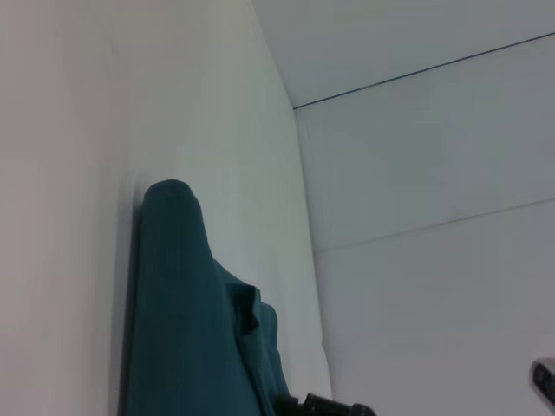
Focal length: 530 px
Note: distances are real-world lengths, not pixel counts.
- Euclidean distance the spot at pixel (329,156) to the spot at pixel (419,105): 9 inches
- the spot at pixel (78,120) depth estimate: 12 inches
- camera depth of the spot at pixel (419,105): 45 inches
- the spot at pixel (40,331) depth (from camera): 9 inches
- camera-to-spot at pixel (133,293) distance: 13 inches
